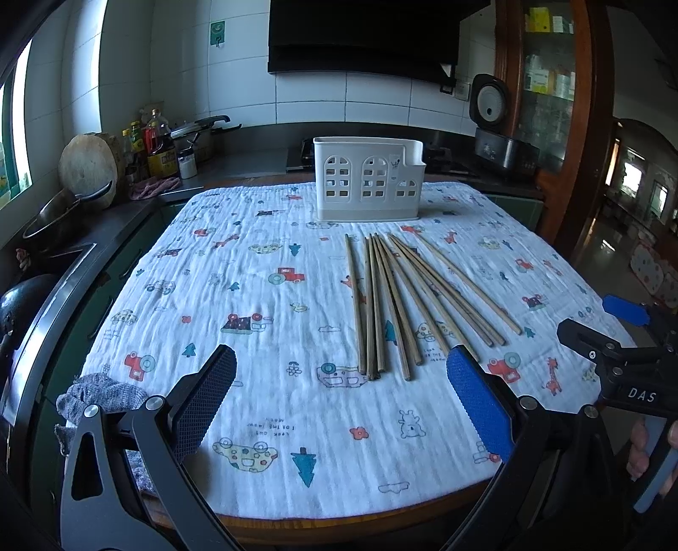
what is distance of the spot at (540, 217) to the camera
The camera is 947 millimetres from the spot at (540, 217).

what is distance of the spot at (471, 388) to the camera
The camera is 85 millimetres from the spot at (471, 388).

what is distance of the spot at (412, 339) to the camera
The camera is 244 millimetres from the spot at (412, 339).

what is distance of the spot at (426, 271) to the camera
The camera is 330 millimetres from the spot at (426, 271).

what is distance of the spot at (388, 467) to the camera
The camera is 152 millimetres from the spot at (388, 467).

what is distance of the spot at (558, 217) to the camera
The camera is 858 millimetres from the spot at (558, 217).

